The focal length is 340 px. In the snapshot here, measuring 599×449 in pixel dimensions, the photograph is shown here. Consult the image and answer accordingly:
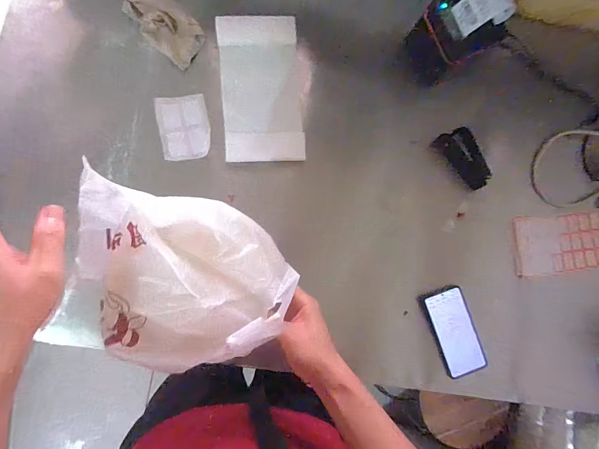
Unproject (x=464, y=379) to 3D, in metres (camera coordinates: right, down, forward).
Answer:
(0.305, 0.287, 0.633)

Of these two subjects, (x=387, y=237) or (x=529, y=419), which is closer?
(x=387, y=237)

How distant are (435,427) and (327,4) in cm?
117.6

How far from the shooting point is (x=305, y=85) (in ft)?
2.242

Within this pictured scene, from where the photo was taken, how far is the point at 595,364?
709 millimetres

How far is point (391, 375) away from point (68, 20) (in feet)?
2.935

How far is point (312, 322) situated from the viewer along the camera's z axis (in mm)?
403

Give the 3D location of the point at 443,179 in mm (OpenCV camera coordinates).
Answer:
(281, -87, 669)

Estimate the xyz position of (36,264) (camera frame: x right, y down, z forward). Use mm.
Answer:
(-204, 31, 266)

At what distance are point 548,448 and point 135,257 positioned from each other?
1.045 m

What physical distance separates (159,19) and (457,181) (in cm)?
62.9

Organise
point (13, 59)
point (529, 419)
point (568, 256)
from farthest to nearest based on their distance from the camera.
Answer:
point (529, 419), point (568, 256), point (13, 59)

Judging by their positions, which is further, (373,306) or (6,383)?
(373,306)

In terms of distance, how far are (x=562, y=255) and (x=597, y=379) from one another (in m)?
0.277

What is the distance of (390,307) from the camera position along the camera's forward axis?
671mm

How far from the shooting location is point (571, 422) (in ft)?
2.604

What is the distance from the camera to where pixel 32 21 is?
0.603 m

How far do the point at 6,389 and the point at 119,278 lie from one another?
0.381ft

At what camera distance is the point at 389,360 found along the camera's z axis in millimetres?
668

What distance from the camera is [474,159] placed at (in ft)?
2.168

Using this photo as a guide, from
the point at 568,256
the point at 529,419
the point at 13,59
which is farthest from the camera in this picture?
the point at 529,419

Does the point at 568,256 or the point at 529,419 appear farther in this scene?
the point at 529,419

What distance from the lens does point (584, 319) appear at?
718 millimetres
